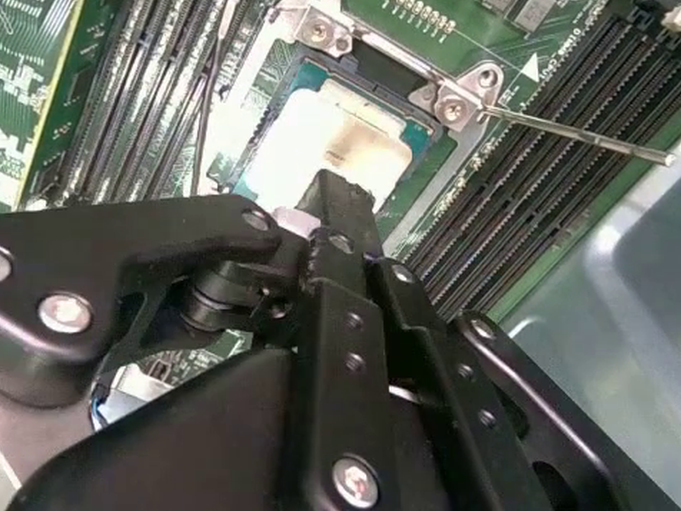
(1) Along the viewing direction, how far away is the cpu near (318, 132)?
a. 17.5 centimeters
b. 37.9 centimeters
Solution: a. 17.5 centimeters
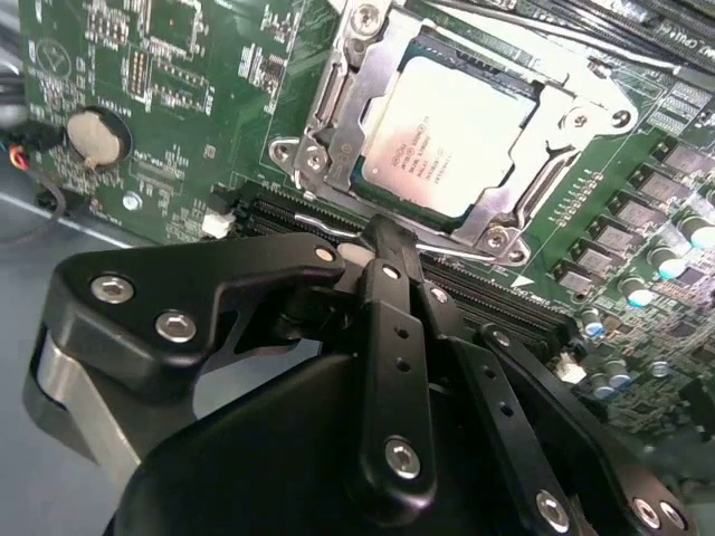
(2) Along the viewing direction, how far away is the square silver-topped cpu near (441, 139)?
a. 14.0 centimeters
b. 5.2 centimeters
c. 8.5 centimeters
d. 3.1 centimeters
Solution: a. 14.0 centimeters
